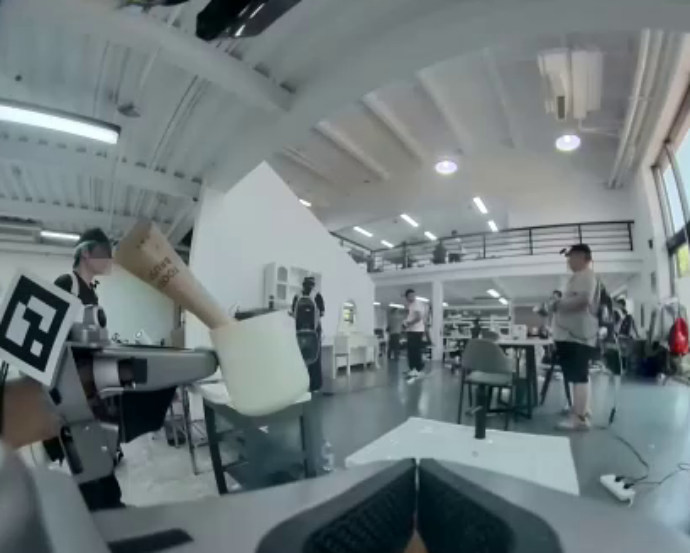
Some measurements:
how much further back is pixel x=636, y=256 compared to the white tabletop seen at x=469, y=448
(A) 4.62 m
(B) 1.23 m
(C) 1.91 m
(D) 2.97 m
D
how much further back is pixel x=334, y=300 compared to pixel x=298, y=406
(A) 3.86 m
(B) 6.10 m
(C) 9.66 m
A
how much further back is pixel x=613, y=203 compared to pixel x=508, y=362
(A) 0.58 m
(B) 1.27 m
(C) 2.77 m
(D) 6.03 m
C
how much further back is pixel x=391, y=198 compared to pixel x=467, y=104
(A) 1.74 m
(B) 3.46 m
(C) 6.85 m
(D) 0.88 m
B
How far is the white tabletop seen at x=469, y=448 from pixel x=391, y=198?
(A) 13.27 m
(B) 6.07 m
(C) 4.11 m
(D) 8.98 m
D
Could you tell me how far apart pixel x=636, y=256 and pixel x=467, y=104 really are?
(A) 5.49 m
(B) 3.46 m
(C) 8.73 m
A
